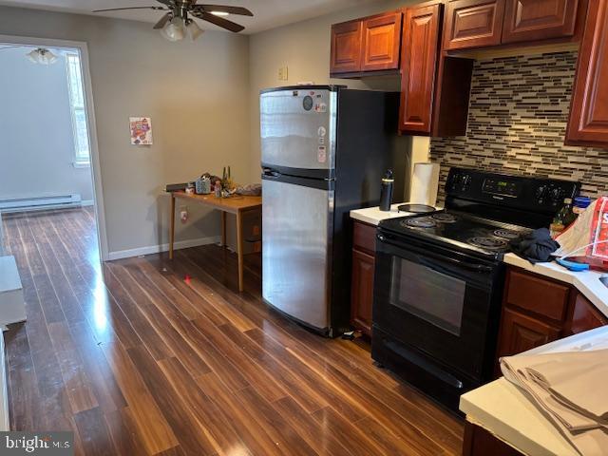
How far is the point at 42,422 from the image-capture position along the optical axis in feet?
6.82

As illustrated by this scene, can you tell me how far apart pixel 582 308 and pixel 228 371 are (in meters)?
1.83

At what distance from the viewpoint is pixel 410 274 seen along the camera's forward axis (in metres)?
2.27

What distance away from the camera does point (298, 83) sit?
4066mm

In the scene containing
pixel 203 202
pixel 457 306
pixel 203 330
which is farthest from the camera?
pixel 203 202

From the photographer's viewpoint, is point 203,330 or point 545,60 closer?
point 545,60

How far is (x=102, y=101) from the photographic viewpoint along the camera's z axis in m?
4.10

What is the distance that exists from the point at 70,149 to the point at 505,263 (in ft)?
22.4

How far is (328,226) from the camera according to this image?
106 inches

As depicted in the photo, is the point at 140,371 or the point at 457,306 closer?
the point at 457,306

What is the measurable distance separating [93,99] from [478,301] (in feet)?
12.4

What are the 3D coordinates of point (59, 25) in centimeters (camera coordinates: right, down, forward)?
(-214, -177, 379)

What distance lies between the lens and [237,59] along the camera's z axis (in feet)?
15.6

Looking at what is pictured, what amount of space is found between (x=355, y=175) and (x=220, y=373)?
1.44 meters

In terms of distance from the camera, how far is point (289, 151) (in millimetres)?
2824

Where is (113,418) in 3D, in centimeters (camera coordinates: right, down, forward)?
(-93, 93, 212)

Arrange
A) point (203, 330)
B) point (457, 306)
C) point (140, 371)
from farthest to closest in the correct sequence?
point (203, 330), point (140, 371), point (457, 306)

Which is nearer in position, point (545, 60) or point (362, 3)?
point (545, 60)

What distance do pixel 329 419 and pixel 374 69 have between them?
80.8 inches

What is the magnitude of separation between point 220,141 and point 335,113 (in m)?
2.59

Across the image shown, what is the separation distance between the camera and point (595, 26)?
1.73 meters

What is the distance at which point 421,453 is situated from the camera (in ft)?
6.31

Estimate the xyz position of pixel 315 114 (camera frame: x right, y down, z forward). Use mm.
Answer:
(71, -679, 2594)
